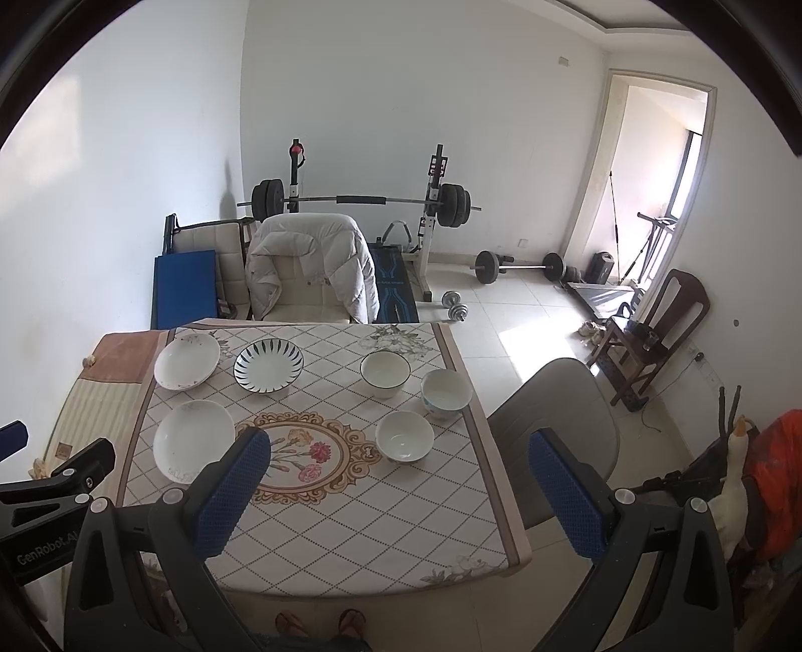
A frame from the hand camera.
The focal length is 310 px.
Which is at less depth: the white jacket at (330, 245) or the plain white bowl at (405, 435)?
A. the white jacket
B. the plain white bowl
B
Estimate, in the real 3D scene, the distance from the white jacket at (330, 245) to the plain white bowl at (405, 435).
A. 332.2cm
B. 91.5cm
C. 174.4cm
B
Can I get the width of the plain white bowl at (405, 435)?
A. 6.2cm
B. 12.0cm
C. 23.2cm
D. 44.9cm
B
